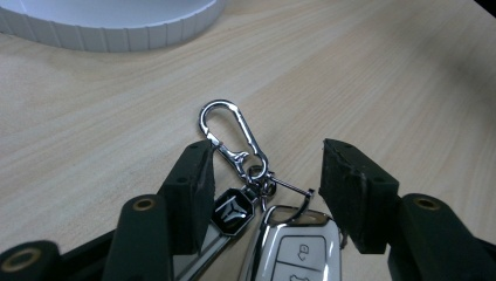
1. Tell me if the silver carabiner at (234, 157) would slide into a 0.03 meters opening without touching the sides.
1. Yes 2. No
1.
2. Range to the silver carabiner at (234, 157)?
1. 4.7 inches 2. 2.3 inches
1.
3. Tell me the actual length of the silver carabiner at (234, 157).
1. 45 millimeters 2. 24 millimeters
1.
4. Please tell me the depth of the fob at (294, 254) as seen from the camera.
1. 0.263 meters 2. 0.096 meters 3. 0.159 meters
2.
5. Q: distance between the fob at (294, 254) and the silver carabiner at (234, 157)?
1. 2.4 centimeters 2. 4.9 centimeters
2.
